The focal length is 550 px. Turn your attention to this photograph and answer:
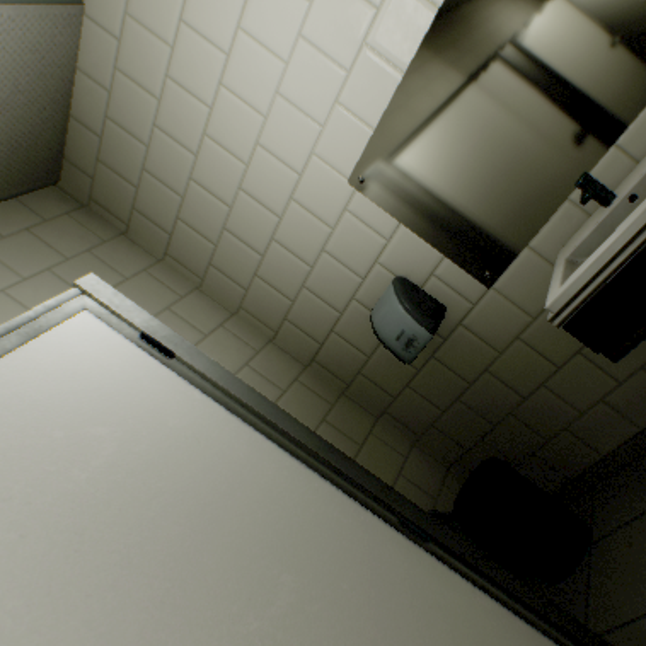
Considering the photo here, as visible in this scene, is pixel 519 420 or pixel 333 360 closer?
pixel 519 420

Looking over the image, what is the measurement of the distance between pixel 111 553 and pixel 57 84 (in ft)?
8.50

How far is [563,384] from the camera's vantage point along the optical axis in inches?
97.7

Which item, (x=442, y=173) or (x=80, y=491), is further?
(x=442, y=173)

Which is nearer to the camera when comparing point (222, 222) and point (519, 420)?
point (519, 420)

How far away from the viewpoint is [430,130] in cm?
225

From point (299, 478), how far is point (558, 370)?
1.77m

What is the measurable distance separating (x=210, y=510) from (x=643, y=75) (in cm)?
196

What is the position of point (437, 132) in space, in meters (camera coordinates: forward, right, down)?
(2.24, 0.47, -0.76)

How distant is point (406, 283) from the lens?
255 cm

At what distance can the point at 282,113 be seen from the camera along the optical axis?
2508 millimetres

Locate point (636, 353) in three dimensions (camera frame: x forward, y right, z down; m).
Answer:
(2.26, 1.39, 0.14)

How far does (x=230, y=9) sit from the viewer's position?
2405 millimetres

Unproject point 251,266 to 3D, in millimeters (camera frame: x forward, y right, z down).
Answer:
(2980, -356, -281)

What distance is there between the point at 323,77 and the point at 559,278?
50.3 inches

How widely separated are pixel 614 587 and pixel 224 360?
6.86 ft

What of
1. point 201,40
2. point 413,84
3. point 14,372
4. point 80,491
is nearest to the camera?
point 80,491

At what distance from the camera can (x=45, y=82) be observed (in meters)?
2.78

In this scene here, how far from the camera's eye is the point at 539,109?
2.03m

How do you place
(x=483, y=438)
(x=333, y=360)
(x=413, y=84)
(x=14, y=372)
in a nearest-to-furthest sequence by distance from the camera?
(x=14, y=372), (x=413, y=84), (x=483, y=438), (x=333, y=360)

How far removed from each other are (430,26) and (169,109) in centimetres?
130

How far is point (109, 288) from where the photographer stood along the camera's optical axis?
1273 mm

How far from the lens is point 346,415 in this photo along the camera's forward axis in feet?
9.79
